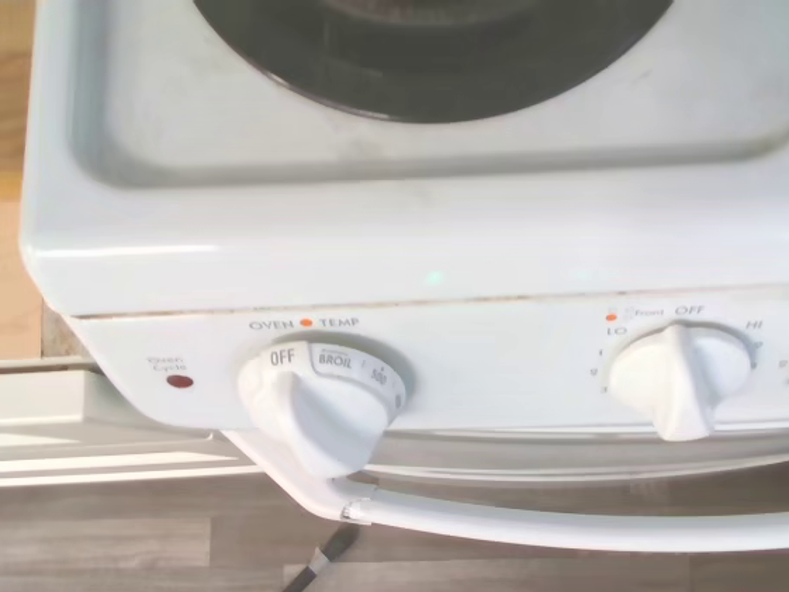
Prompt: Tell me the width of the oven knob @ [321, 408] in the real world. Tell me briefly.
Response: It measures about 0.053 m.

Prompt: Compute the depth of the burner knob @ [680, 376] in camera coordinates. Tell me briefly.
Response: It's roughly 0.286 m from the lens.

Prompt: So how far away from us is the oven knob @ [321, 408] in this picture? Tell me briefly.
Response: 0.295 m.

